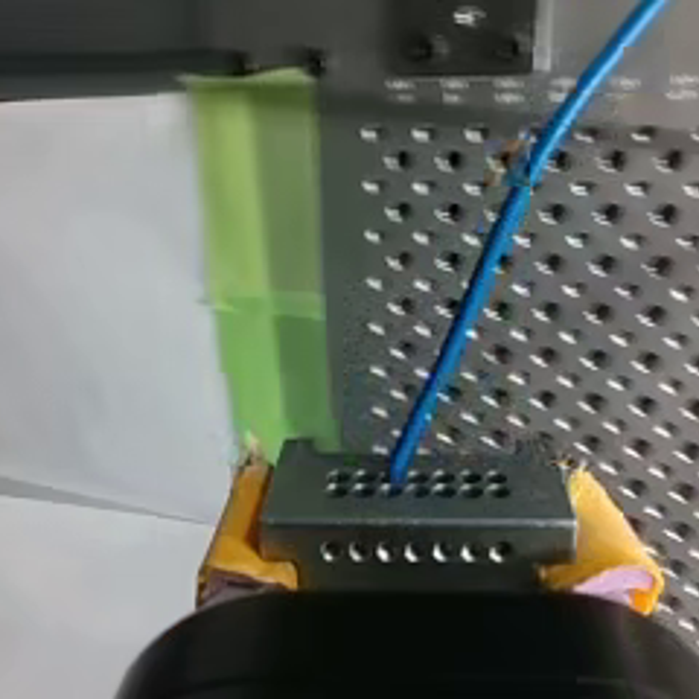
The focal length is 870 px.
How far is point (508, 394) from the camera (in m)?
0.369
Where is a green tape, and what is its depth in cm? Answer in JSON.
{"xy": [257, 135], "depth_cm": 34.3}
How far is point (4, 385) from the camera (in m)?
0.430
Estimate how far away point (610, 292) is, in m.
0.340
